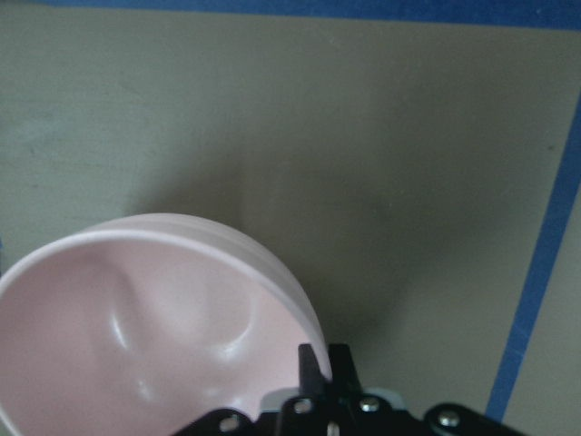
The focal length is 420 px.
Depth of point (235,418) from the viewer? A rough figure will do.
about 11 centimeters
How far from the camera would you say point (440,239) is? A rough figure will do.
about 17 centimeters
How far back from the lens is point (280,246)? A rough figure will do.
about 18 centimeters
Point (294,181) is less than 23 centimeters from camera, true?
yep
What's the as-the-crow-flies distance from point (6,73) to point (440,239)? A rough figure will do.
about 18 centimeters
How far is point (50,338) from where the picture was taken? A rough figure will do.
about 15 centimeters
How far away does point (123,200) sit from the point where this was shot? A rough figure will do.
about 17 centimeters
